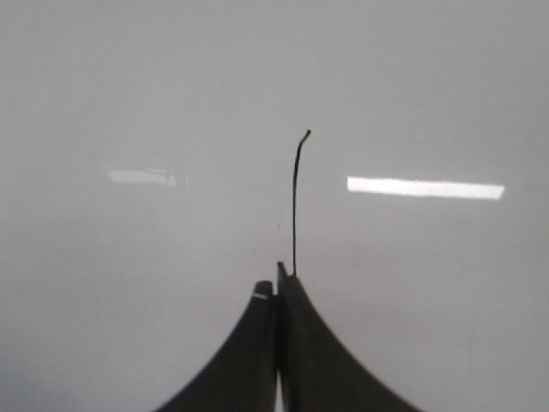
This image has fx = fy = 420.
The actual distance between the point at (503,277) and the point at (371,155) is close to 0.150 m.
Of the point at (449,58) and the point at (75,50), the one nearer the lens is the point at (449,58).
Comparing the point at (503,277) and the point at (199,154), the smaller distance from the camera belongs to the point at (503,277).
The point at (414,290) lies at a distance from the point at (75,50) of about 0.434 m.
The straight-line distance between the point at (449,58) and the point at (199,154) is 0.248 m.
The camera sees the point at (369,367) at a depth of 0.379 m.
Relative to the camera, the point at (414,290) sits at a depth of 0.373 m.
